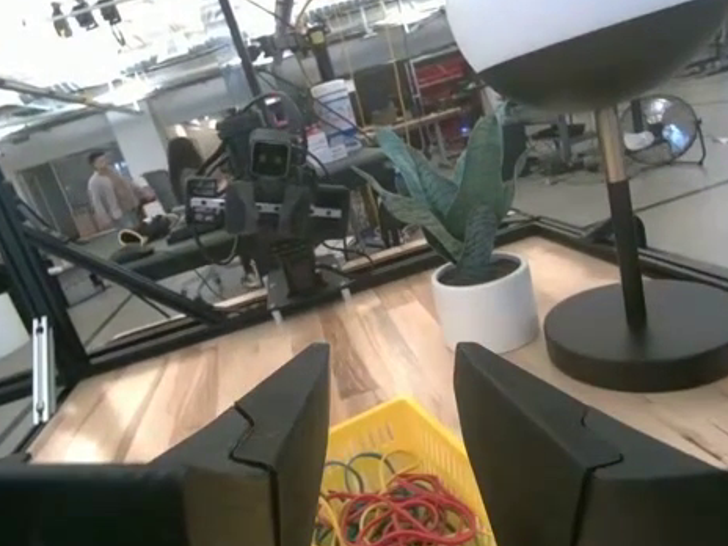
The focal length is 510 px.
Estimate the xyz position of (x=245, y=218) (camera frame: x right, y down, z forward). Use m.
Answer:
(-0.130, -0.059, 0.553)

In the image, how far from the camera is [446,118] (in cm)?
426.8

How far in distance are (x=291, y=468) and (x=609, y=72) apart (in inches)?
13.98

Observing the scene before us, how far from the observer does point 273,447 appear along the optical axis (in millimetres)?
62

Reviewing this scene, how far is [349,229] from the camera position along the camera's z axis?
0.658 metres

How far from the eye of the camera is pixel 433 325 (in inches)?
23.47

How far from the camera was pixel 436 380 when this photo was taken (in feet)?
1.583

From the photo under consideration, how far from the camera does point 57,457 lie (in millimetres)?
532

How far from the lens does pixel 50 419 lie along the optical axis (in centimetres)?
63.1

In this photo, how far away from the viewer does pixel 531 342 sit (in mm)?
502

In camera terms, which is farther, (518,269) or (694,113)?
(694,113)

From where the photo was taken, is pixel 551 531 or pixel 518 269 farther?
pixel 518 269

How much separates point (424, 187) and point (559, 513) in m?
0.446

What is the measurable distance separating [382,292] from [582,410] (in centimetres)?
67.0

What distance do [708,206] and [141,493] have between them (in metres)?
3.652

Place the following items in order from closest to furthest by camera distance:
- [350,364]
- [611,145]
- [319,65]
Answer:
[611,145] < [350,364] < [319,65]

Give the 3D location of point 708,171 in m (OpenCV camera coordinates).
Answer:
(2.313, -0.682, 3.494)

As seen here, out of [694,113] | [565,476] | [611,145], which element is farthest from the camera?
[694,113]

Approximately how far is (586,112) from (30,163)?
443.4cm

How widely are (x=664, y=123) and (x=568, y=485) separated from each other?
14.807ft

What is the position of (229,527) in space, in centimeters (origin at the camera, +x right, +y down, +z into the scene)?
(-1.2, 2.2, 4.3)

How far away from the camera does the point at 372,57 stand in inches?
157.63
